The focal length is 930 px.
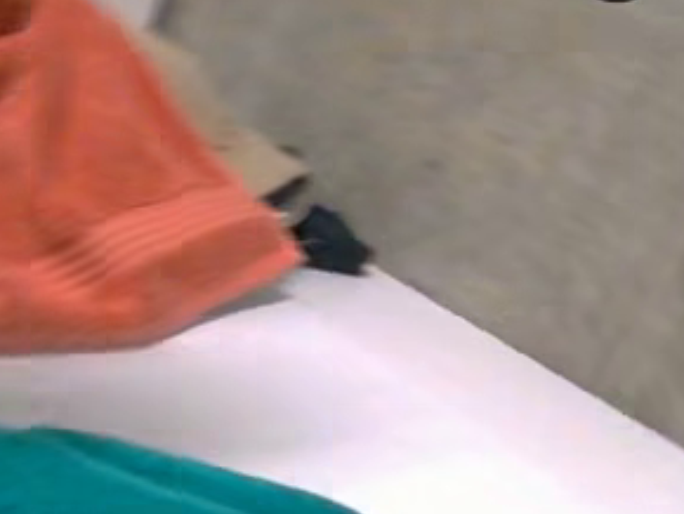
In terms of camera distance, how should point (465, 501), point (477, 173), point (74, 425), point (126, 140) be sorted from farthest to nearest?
point (477, 173), point (126, 140), point (465, 501), point (74, 425)

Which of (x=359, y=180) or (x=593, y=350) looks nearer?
(x=593, y=350)

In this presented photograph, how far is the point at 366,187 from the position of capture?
81.3 centimetres

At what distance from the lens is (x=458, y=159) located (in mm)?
760

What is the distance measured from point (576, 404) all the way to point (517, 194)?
172 mm

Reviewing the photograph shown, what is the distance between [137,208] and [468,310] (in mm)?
340

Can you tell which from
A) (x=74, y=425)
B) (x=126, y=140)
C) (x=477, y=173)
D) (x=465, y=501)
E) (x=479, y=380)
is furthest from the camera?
(x=477, y=173)

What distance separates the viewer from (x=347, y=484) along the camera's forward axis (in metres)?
0.411

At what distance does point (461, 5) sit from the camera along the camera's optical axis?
759 millimetres

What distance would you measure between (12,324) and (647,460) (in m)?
0.403

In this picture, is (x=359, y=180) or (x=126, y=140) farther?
(x=359, y=180)

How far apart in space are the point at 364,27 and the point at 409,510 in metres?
0.512

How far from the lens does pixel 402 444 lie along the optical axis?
0.472 metres

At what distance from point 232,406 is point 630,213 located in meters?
0.364

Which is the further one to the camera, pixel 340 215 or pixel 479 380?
pixel 340 215

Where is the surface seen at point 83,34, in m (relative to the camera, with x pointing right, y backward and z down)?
(-0.145, -0.525, -0.125)

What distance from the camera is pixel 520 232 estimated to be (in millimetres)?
728

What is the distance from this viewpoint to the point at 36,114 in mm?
463

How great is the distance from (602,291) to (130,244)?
371 mm

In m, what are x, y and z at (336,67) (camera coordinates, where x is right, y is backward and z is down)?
(-0.005, -0.833, -0.167)

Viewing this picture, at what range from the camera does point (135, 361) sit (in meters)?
0.450

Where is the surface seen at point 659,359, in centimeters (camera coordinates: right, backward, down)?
(22.6, -66.3, 7.3)

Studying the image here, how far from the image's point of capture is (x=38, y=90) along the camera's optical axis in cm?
46.7
